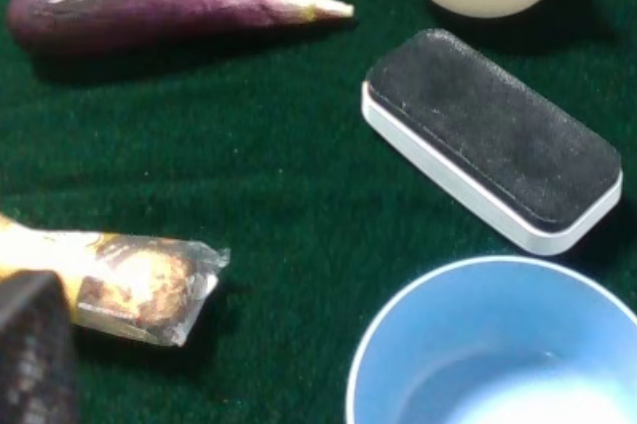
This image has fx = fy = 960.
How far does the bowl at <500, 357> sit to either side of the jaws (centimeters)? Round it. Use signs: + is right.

3

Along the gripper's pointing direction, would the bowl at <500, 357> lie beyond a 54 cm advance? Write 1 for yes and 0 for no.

0

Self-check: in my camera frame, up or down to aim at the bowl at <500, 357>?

down

